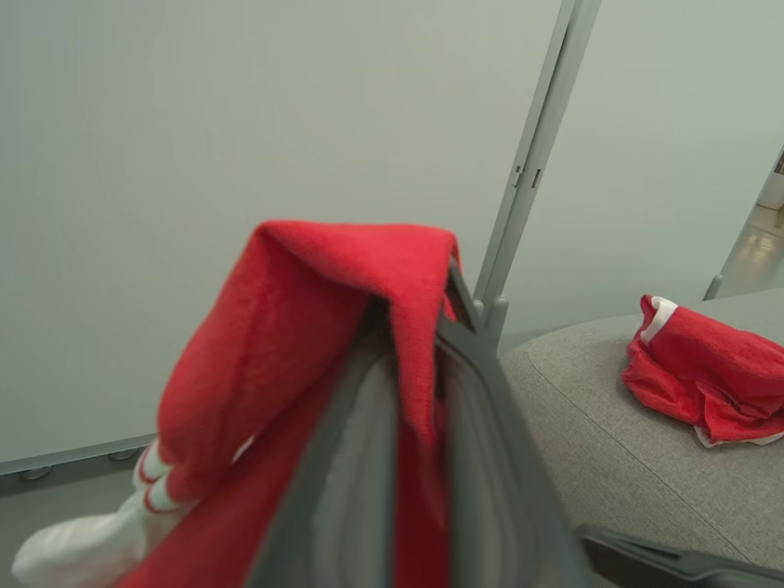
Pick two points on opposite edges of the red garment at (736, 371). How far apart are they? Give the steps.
Actual size ≈ 10.5 cm
Opposite edges: (711, 438), (751, 333)
Size in the image = √((751 − 711)² + (438 − 333)²) = 112 px
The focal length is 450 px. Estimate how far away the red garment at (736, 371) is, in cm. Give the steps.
Distance from the camera = focal length × actual size / size in the image = 450 × 10.5 / 112 = 42.2 cm
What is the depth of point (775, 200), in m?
3.875
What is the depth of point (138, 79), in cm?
43.5
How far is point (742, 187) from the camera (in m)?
1.229
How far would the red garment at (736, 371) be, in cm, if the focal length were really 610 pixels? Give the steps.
Distance from the camera = focal length × actual size / size in the image = 610 × 10.5 / 112 = 57.2 cm
